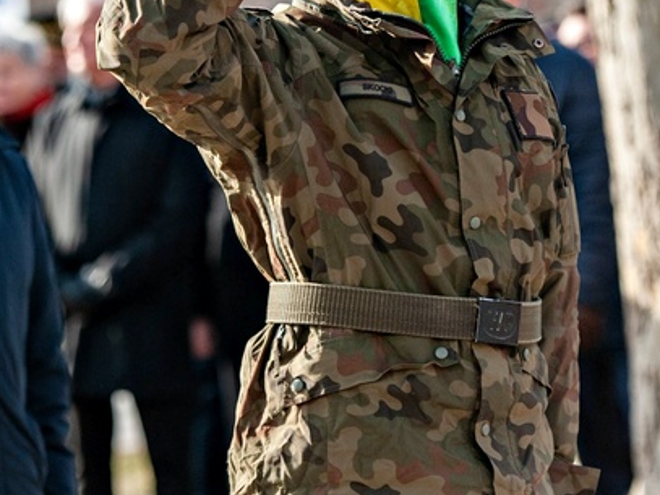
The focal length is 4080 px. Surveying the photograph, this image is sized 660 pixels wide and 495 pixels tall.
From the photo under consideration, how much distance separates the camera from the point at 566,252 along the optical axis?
7928 millimetres

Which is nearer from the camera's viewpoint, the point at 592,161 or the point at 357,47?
the point at 357,47

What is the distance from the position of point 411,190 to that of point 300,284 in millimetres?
261

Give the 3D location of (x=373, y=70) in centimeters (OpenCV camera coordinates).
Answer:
(8, -32, 748)

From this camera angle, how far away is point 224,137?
23.5ft

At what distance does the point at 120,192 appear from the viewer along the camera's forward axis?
16.0m

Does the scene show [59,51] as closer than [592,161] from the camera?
No

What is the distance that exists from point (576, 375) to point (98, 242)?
8020mm

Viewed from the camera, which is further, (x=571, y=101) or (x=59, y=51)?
(x=59, y=51)

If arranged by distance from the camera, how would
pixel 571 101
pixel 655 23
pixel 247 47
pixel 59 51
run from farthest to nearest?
pixel 59 51
pixel 571 101
pixel 655 23
pixel 247 47

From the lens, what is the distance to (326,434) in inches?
282

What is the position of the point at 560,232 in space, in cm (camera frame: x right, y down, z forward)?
(44, -3, 786)

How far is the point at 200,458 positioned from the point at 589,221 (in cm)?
508

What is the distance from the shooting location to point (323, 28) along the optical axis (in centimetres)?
759

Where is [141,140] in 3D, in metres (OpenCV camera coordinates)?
(-0.74, -0.42, 15.98)

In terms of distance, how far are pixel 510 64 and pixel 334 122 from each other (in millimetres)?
578

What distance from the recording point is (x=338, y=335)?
7221mm

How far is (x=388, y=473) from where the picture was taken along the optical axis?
7.13m

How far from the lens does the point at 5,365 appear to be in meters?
9.31

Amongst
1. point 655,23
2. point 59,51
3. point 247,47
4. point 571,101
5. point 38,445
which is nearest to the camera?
point 247,47

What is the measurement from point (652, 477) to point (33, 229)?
13.2 ft

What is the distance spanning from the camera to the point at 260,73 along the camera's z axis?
23.5 feet

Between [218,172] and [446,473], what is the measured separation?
0.80 metres
